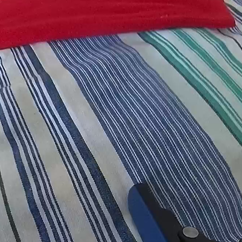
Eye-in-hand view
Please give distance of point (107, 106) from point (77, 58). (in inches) 2.1 inches
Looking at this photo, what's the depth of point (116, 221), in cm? 10.8 centimetres
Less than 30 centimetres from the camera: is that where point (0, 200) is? yes
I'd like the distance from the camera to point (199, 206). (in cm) 10.9 centimetres
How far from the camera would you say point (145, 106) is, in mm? 142 millimetres
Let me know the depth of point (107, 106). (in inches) 5.7 inches
